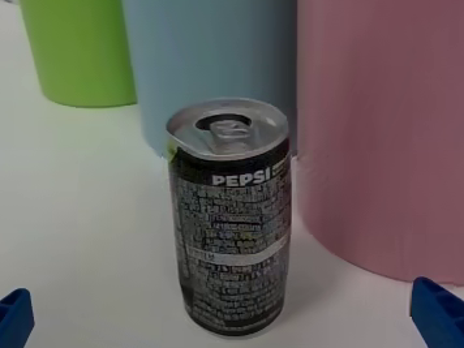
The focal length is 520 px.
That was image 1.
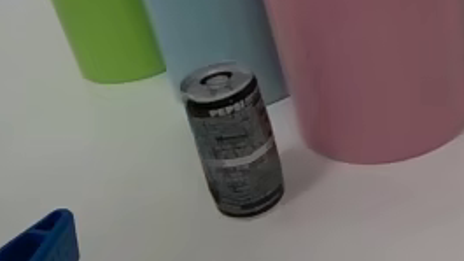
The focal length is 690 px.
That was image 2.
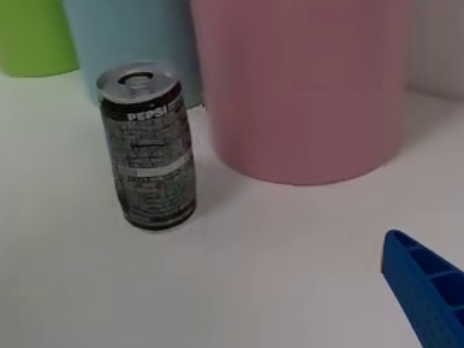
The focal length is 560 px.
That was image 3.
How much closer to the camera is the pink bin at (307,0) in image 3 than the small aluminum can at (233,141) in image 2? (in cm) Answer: 13.8 cm.
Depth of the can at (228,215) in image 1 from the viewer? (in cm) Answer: 21.4 cm.
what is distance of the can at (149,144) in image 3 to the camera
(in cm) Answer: 33.9 cm.
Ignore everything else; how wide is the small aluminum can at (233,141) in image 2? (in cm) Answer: 5.3 cm.
